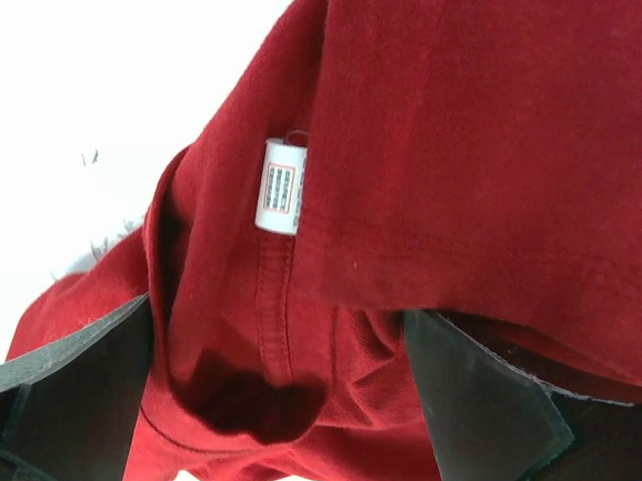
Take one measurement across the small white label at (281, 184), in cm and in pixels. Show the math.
Actual size ≈ 2.6 cm
Endpoints: (275, 232), (287, 144)
Size in the image = sqrt((287 - 275)^2 + (232 - 144)^2) = 89 px
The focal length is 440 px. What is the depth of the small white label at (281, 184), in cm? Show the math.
Distance = focal length * actual size / size in the image = 440 * 2.6 / 89 = 12.9 cm
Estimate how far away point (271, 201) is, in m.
0.12
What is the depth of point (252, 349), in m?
0.16
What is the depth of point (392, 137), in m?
0.10
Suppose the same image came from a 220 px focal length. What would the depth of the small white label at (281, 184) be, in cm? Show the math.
Distance = focal length * actual size / size in the image = 220 * 2.6 / 89 = 6.4 cm
